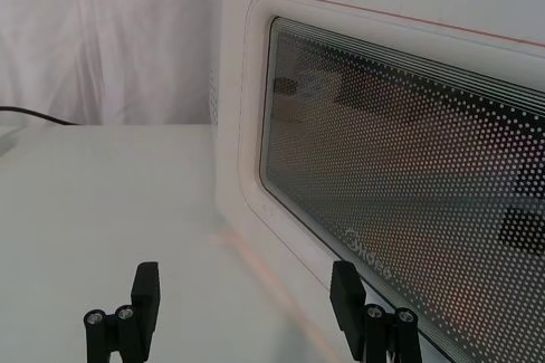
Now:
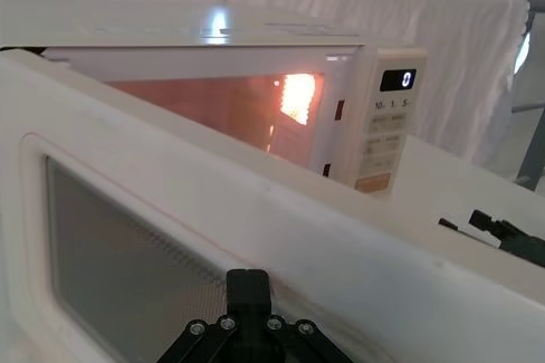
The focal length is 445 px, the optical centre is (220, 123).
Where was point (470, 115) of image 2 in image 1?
out of view
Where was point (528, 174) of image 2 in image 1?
out of view
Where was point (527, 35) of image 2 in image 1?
out of view
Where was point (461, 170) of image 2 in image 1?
out of view
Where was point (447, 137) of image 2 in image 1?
out of view
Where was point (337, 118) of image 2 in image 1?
out of view
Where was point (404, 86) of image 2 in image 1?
out of view
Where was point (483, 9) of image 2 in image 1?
out of view
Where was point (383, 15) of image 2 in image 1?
out of view
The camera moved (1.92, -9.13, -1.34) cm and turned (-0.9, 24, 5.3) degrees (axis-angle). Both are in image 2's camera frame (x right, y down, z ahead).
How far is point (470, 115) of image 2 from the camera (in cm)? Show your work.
Same point in image 1: out of view, so can't triangulate
Estimated depth ≈ 126.0 cm
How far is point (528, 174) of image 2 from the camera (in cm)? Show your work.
Same point in image 1: out of view, so can't triangulate
Estimated depth ≈ 176.3 cm
